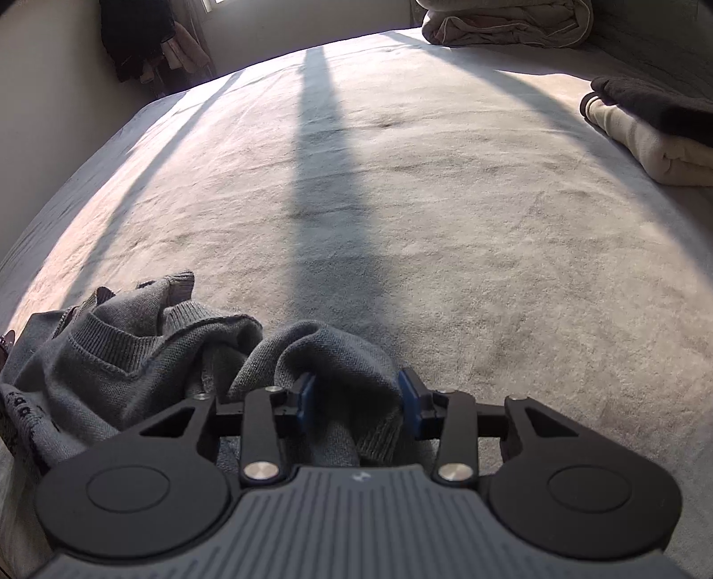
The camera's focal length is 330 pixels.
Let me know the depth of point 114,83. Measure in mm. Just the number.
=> 1502
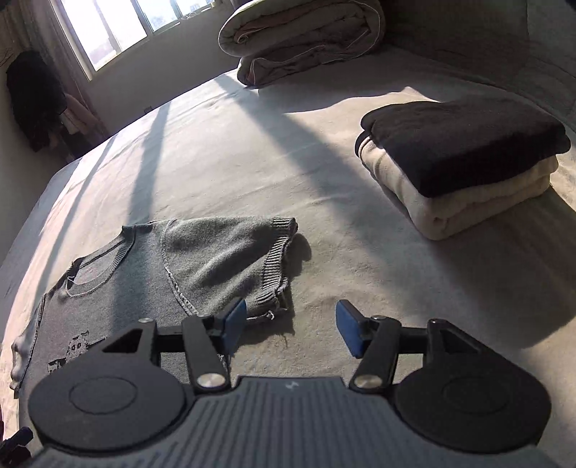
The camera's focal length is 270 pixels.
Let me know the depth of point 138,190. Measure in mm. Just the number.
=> 485
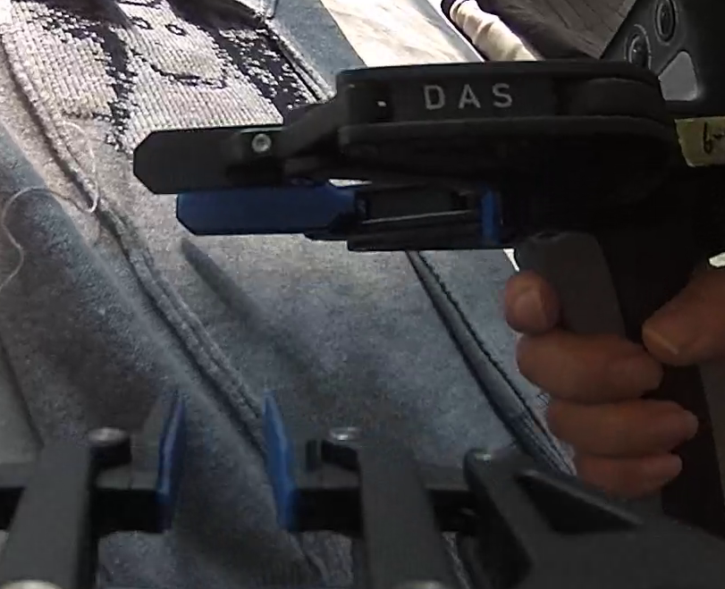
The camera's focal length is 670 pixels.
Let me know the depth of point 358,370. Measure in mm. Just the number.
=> 250
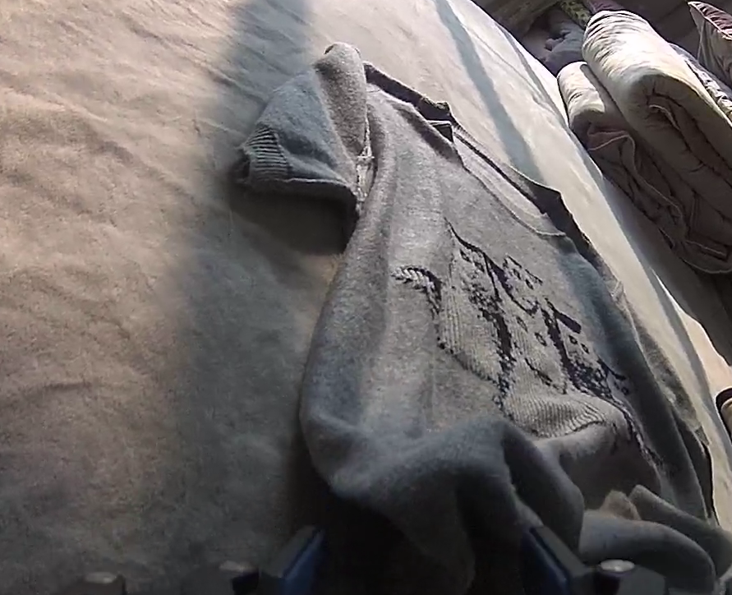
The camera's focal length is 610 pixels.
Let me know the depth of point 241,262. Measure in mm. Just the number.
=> 239
